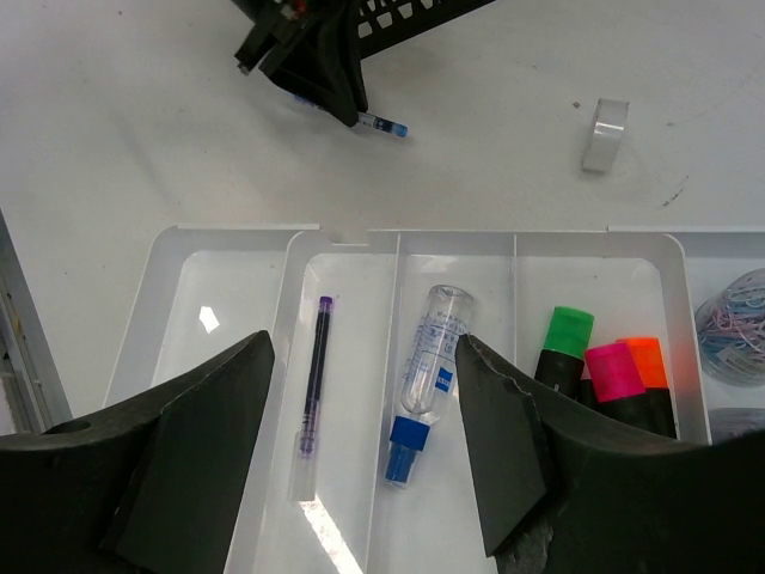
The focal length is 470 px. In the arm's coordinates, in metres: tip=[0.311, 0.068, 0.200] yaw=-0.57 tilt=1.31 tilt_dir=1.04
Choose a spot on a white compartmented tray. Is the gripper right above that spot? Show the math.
White compartmented tray: pixel (239, 233)
Where the gripper would land: (409, 422)
Offset right in the image ≈ -0.131 m
Offset up in the image ≈ 0.145 m
Image right, in the arm's axes = (cos(yaw), sin(yaw)) = (cos(-0.57), sin(-0.57)) = (0.842, -0.540)
Image up, in the arm's axes = (-sin(yaw), cos(yaw)) = (0.540, 0.842)
Move = offset right × image right + offset up × image up = -0.131 × (0.842, -0.540) + 0.145 × (0.540, 0.842) = (-0.032, 0.193) m
New position = tip + move = (0.311, 0.068) + (-0.032, 0.193) = (0.279, 0.261) m
Length of the move = √((-0.032)² + 0.193²) = 0.196 m
Lined up (within 0.02 m)? 0.196 ≥ 0.02, so no
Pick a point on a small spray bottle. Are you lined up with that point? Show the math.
Small spray bottle: pixel (430, 359)
Where the gripper would land: (409, 422)
Offset right in the image ≈ 0.014 m
Offset up in the image ≈ 0.039 m
Image right, in the arm's axes = (cos(yaw), sin(yaw)) = (cos(-0.57), sin(-0.57)) = (0.842, -0.540)
Image up, in the arm's axes = (-sin(yaw), cos(yaw)) = (0.540, 0.842)
Move = offset right × image right + offset up × image up = 0.014 × (0.842, -0.540) + 0.039 × (0.540, 0.842) = (0.033, 0.025) m
New position = tip + move = (0.311, 0.068) + (0.033, 0.025) = (0.344, 0.093) m
Length of the move = √(0.033² + 0.025²) = 0.041 m
Lined up (within 0.02 m)? 0.041 ≥ 0.02, so no
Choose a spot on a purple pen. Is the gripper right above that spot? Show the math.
Purple pen: pixel (316, 371)
Where the gripper would land: (409, 422)
Offset right in the image ≈ -0.068 m
Offset up in the image ≈ 0.040 m
Image right, in the arm's axes = (cos(yaw), sin(yaw)) = (cos(-0.57), sin(-0.57)) = (0.842, -0.540)
Image up, in the arm's axes = (-sin(yaw), cos(yaw)) = (0.540, 0.842)
Move = offset right × image right + offset up × image up = -0.068 × (0.842, -0.540) + 0.040 × (0.540, 0.842) = (-0.036, 0.070) m
New position = tip + move = (0.311, 0.068) + (-0.036, 0.070) = (0.275, 0.138) m
Length of the move = √((-0.036)² + 0.070²) = 0.079 m
Lined up (within 0.02 m)? 0.079 ≥ 0.02, so no
